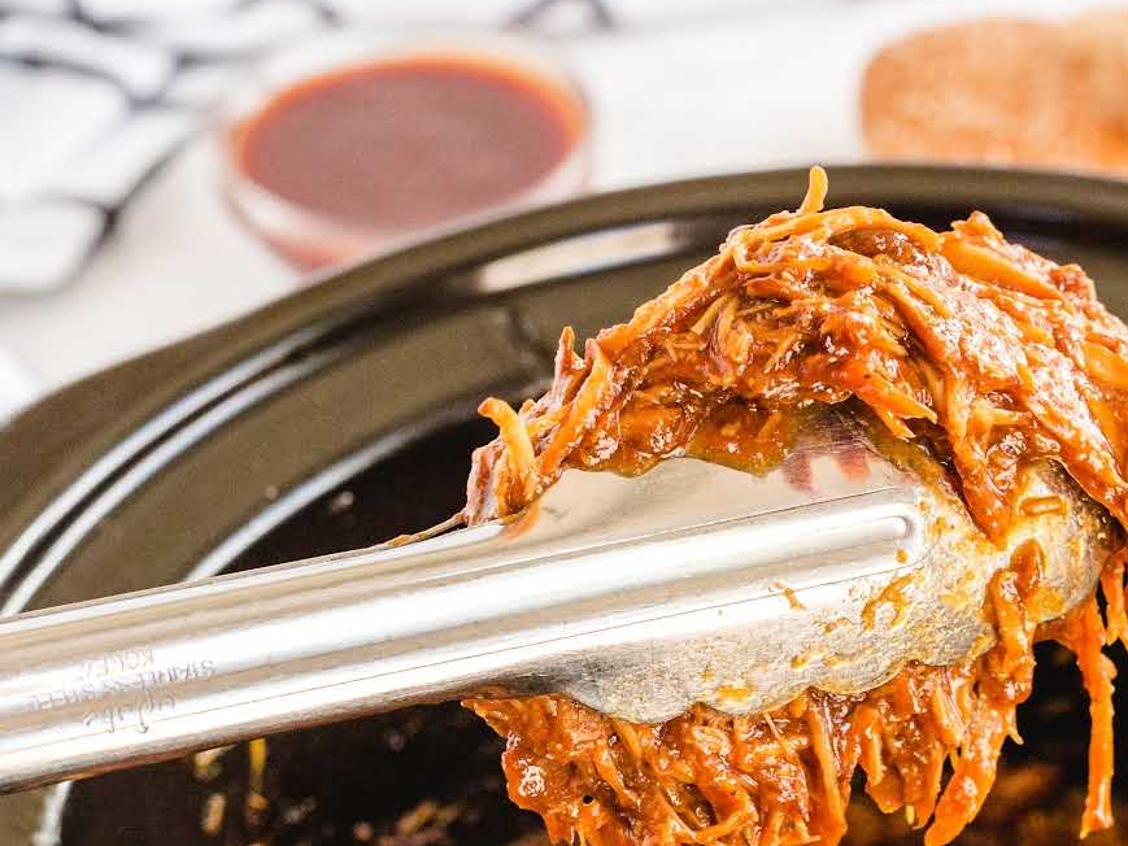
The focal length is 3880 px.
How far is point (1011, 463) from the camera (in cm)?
64.5
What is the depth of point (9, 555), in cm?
71.2
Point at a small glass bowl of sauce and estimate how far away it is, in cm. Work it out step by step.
Position in the image: (401, 142)
Edge pixels: (223, 171), (584, 107)
Size in pixels = √((584 − 223)² + (171 − 107)²) = 367 px
Real size ≈ 10.0 cm
Distance from the camera = focal length × real size ÷ size in pixels = 3880 × 10.0 ÷ 367 = 105.7 cm
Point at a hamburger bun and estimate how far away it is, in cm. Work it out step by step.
Position in the image: (1002, 95)
Edge pixels: (861, 96), (1123, 95)
Size in pixels = √((1123 − 861)² + (96 − 95)²) = 262 px
Real size ≈ 7.1 cm
Distance from the camera = focal length × real size ÷ size in pixels = 3880 × 7.1 ÷ 262 = 105.1 cm
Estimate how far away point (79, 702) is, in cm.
56.4
